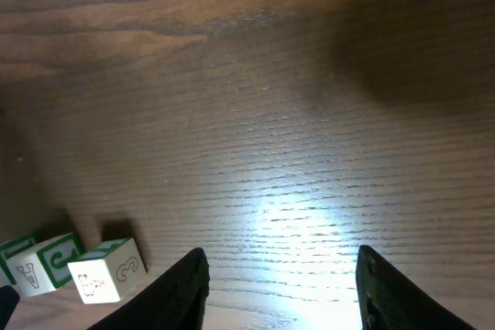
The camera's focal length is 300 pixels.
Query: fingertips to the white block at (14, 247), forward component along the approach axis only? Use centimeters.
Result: around 9.3 cm
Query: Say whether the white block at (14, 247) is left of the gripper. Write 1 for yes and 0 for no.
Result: 1
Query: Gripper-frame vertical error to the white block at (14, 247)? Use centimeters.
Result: down: 7.1 cm
